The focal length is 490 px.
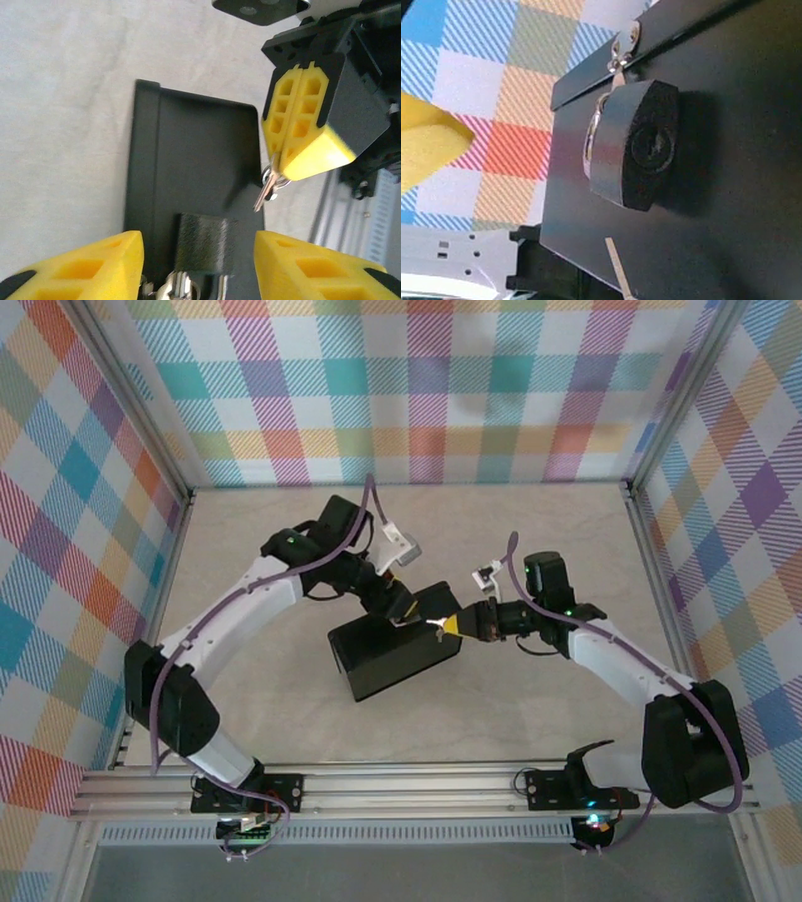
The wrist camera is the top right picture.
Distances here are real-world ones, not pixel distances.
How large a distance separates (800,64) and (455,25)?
67.7 cm

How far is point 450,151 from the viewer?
0.116m

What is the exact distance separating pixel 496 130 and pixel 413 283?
0.363 metres

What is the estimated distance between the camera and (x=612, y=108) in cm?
13.0

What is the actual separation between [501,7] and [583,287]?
1.335 ft

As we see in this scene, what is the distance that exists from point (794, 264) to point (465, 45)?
692 mm

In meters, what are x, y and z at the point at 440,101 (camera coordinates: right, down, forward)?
(-0.228, -0.067, 0.735)

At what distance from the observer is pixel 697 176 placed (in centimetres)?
11.1

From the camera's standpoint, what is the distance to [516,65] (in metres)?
0.740

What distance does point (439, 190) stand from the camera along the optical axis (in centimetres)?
78.5

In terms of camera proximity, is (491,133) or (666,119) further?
(491,133)

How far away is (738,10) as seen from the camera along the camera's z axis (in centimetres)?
10.2

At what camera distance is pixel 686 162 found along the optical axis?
0.116 m

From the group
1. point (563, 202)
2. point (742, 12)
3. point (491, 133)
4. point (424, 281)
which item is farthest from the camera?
point (491, 133)

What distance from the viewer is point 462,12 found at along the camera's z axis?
696 millimetres

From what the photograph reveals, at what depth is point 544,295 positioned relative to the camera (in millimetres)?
469

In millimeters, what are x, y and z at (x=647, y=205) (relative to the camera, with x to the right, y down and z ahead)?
(12, 14, 123)

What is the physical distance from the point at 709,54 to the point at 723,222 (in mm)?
39

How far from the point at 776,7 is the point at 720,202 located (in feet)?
0.129

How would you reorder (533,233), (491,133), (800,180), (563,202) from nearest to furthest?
(800,180)
(563,202)
(533,233)
(491,133)

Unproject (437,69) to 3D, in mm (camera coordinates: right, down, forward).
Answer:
(-225, -110, 718)

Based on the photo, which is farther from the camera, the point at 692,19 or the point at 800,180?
the point at 692,19

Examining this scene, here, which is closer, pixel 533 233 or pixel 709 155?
pixel 709 155
